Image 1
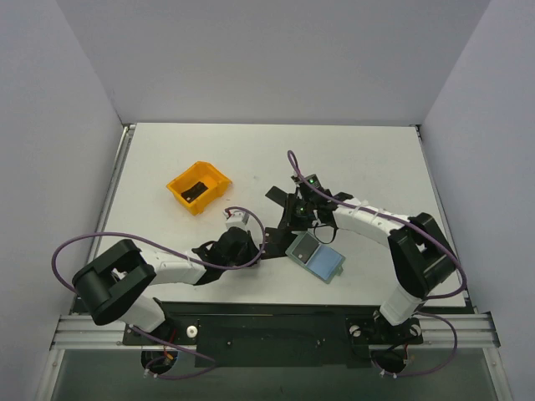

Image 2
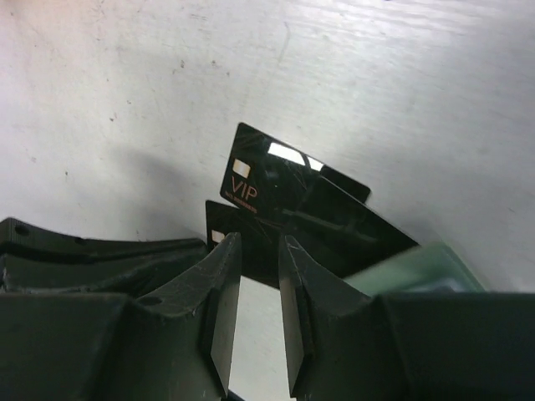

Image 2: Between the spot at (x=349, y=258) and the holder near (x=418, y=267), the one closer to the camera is the holder near (x=418, y=267).
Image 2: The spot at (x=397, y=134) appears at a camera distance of 0.153 m.
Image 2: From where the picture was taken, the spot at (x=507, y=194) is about 0.139 m away.
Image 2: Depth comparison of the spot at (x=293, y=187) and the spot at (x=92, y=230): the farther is the spot at (x=92, y=230).
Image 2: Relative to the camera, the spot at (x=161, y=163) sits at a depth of 0.238 m.
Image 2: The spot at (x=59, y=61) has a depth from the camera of 0.254 m.
